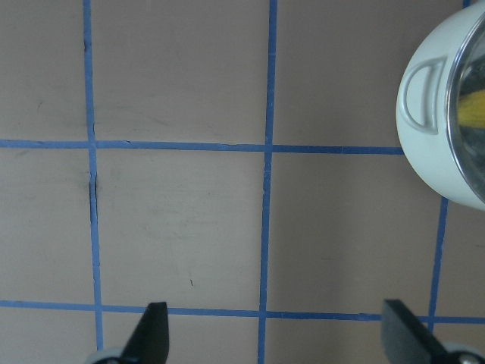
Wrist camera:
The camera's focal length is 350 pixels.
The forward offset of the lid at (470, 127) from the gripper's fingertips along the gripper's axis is 9 in.
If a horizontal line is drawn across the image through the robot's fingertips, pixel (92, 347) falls below it.
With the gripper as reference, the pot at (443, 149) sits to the right.
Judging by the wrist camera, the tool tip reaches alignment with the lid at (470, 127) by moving up.
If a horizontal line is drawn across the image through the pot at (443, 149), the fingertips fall below it.
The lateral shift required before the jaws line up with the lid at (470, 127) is 9 in right.
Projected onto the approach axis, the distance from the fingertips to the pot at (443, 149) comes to 8 in.
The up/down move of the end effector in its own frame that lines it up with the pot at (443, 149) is 3 in up.
